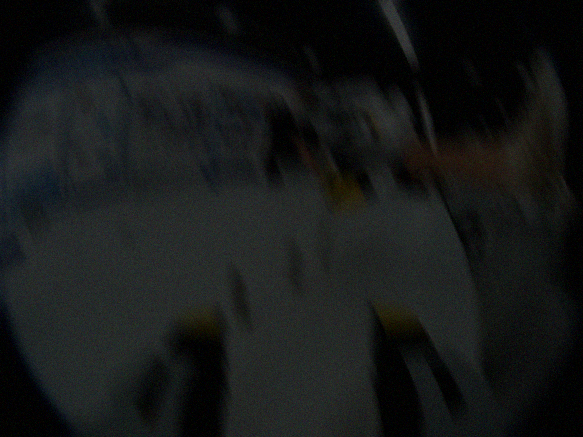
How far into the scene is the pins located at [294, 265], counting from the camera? 0.234 metres
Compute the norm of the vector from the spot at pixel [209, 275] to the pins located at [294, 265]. 0.127 metres
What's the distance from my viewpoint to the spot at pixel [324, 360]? 0.140 metres
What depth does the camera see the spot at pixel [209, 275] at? 0.252 metres
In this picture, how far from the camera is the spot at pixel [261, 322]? 0.182 metres
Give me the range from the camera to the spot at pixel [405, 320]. 0.082 metres
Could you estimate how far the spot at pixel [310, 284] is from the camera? 0.253 metres
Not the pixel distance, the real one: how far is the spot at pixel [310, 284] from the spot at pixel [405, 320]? 0.178 metres
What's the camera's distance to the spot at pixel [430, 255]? 0.334 metres
